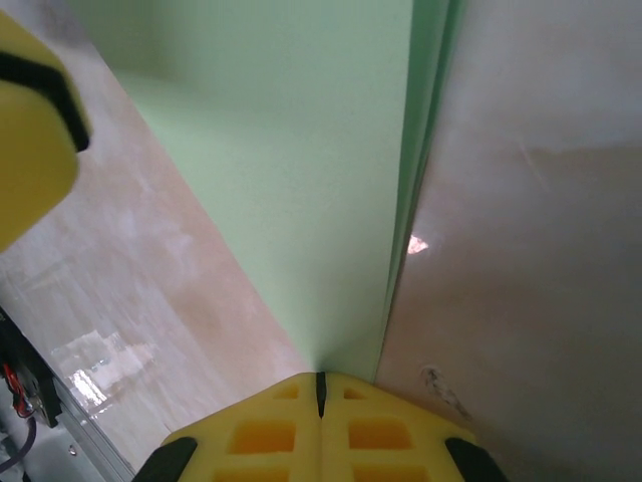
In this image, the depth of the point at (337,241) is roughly 7.4 cm.
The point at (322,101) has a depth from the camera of 6.5 cm.
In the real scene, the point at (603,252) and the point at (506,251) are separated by 1.2 cm, point to point.
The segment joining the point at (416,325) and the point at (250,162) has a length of 4.6 cm.
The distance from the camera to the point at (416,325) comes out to 7.2 cm.
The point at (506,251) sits 5.8 cm from the camera.
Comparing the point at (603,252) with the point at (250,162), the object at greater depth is the point at (250,162).
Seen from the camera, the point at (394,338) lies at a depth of 7.6 cm.
